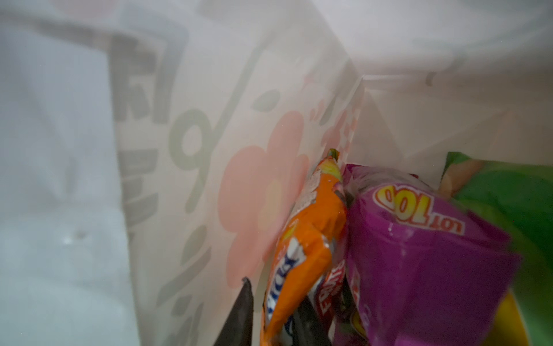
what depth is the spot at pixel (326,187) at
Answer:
Roughly 10 cm from the viewpoint.
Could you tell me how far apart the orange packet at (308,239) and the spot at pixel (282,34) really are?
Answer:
About 7 cm, straight-line.
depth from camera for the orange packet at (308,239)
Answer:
8 cm.
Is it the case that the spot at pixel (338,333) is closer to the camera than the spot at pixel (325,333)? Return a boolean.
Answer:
false
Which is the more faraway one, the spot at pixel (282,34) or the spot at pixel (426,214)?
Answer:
The spot at pixel (426,214) is farther.
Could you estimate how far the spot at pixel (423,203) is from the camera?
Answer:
Roughly 9 cm.
